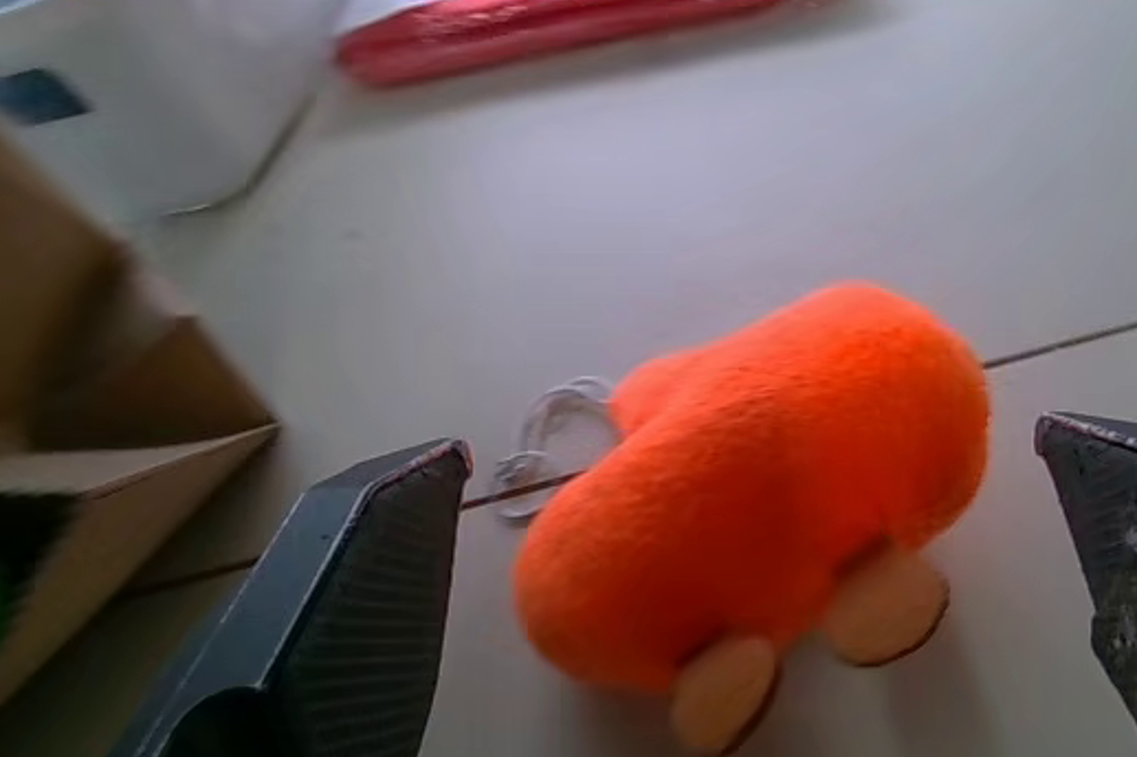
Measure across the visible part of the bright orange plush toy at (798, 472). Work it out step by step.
Actual size ~ 8.5 cm
Edge pixels: (662, 693), (905, 300)
Apparent size = sqrt((905 - 662)**2 + (693 - 300)**2) = 462 px
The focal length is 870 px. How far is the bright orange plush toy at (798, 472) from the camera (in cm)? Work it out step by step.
Depth = focal length * actual size / apparent size = 870 * 8.5 / 462 = 16.0 cm
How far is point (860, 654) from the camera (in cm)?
15.7
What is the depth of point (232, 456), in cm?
23.9
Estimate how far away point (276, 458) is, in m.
0.252
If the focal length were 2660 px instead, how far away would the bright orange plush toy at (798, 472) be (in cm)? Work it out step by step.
Depth = focal length * actual size / apparent size = 2660 * 8.5 / 462 = 48.9 cm
